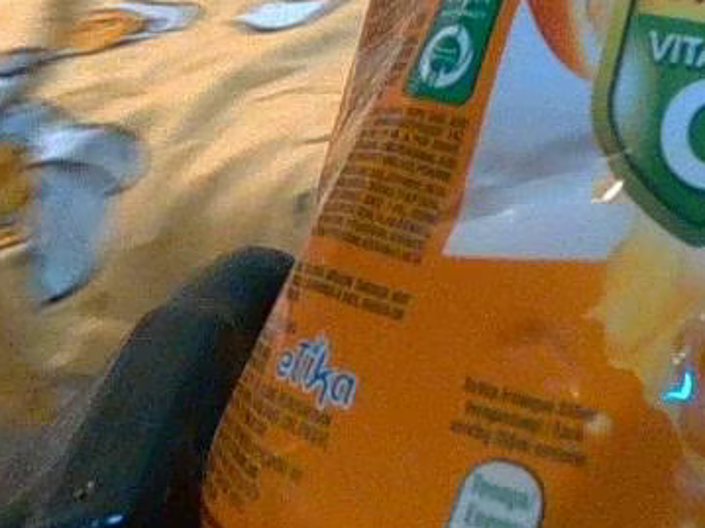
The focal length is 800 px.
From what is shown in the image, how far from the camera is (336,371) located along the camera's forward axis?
0.196 ft

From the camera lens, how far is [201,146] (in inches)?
24.17

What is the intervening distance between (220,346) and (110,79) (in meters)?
0.677

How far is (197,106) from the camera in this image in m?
0.638

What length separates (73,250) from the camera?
647mm

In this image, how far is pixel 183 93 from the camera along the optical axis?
65.3 cm

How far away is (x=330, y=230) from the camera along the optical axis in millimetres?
63

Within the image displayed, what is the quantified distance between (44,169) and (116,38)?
0.649ft

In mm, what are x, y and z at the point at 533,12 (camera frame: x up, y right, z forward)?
(19, 14, 58)

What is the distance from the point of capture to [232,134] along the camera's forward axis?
0.612 metres

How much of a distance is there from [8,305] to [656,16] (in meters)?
0.683

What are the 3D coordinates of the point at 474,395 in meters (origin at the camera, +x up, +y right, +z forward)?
(-0.009, 0.009, 0.057)

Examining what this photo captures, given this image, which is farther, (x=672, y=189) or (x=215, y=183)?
(x=215, y=183)

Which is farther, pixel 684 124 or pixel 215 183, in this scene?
pixel 215 183

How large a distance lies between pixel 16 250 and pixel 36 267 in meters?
0.020

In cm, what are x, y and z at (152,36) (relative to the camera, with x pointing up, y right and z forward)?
(21.8, -19.1, 77.2)

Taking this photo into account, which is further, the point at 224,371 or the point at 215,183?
the point at 215,183

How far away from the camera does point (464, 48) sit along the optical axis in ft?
0.196

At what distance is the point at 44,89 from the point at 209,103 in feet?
0.527

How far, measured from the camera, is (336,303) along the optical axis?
6.1 centimetres
